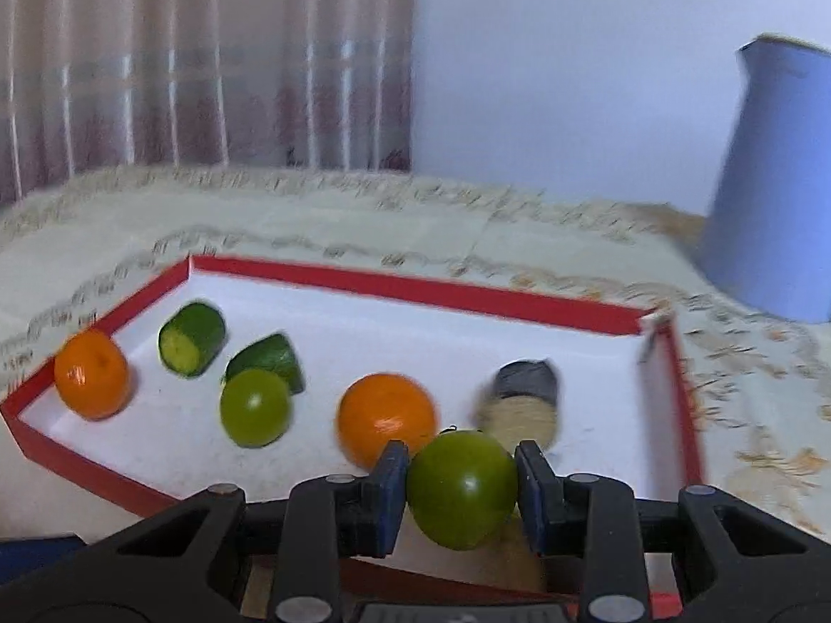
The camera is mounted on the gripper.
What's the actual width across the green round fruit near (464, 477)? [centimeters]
The real width of the green round fruit near (464, 477) is roughly 3.0 centimeters.

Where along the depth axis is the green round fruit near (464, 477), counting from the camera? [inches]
The estimated depth of the green round fruit near (464, 477) from the camera is 5.0 inches.

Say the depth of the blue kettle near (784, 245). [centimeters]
Looking through the camera, the blue kettle near (784, 245) is about 36.8 centimeters away.

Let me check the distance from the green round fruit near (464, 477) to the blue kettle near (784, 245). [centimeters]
The real-world distance between the green round fruit near (464, 477) and the blue kettle near (784, 245) is approximately 36.8 centimeters.

